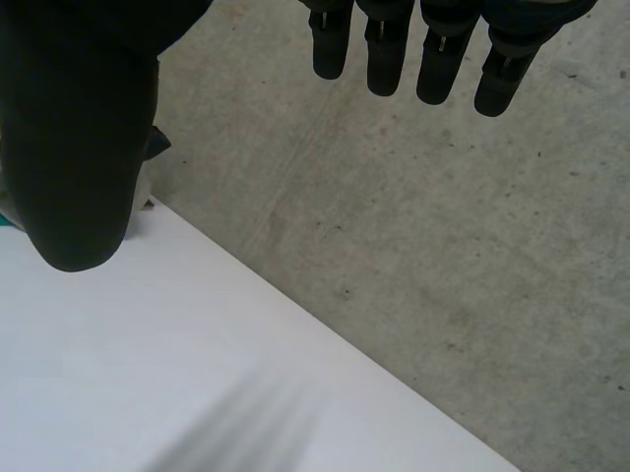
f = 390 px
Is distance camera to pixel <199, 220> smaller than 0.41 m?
No

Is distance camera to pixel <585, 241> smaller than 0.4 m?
No

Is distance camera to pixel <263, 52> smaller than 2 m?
Yes

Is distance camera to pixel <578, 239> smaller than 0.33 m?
No

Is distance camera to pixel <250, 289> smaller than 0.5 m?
No

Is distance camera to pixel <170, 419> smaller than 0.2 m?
No

